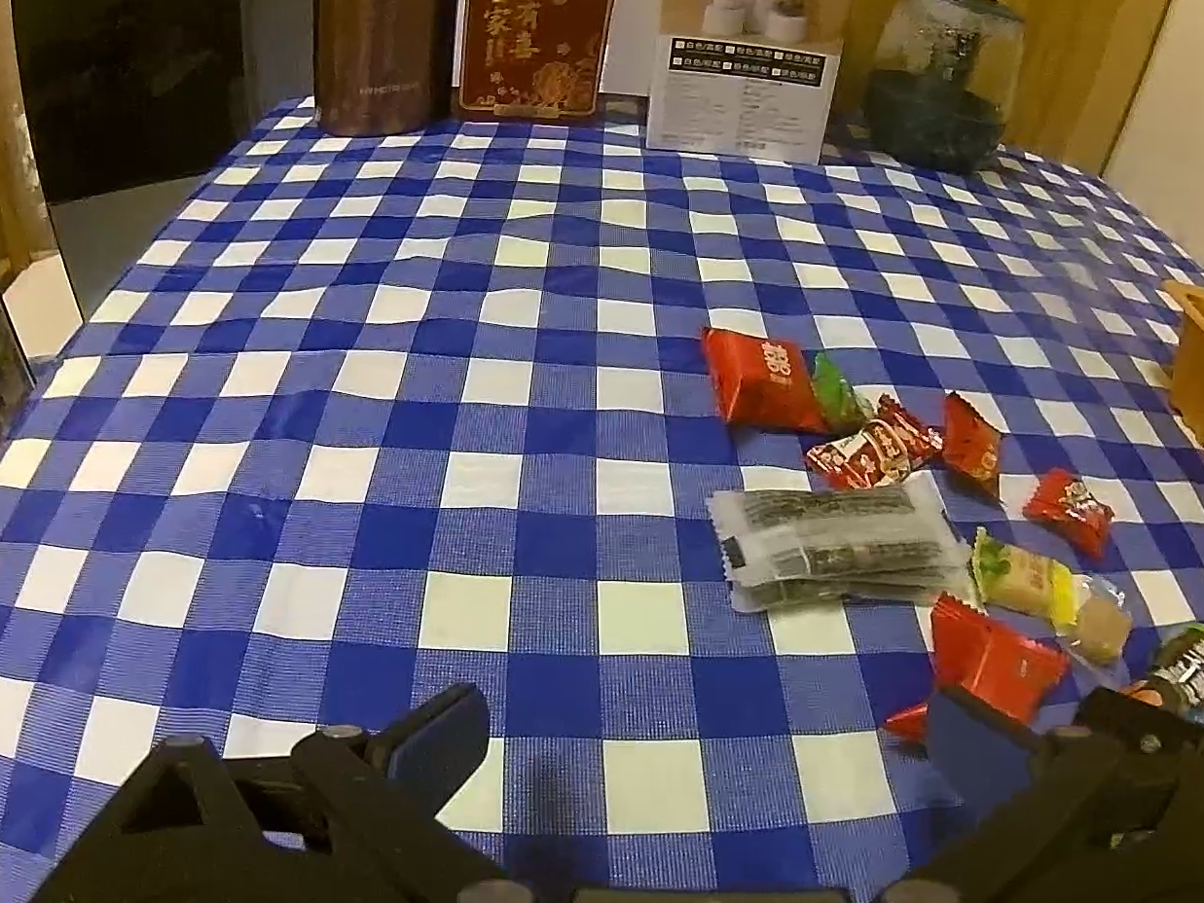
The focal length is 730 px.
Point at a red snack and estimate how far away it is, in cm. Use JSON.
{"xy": [763, 383], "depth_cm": 28.0}
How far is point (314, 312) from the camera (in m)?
0.30
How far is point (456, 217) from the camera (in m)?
0.38
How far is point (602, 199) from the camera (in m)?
0.42
